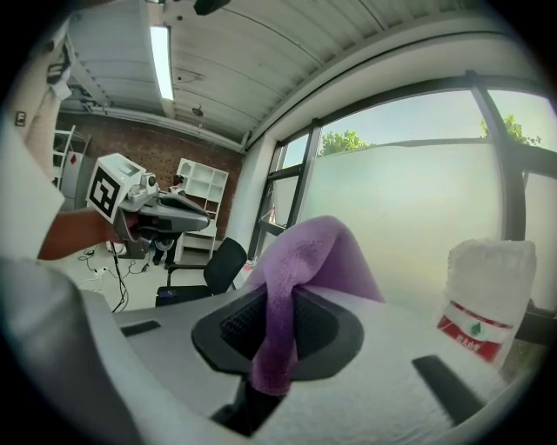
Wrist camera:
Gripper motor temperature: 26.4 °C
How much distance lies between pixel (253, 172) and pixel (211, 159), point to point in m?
~1.353 m.
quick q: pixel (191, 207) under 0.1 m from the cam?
No.
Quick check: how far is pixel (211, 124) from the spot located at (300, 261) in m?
~3.485 m.
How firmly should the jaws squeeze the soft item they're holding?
Gently, just enough to stop slipping
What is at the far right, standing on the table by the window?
A white plastic package with a red label
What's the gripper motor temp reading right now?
The gripper motor is at 26.4 °C.
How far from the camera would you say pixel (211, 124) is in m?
~2.382 m.
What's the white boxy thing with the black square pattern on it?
It's a fiducial marker mounted on a hand-held device.
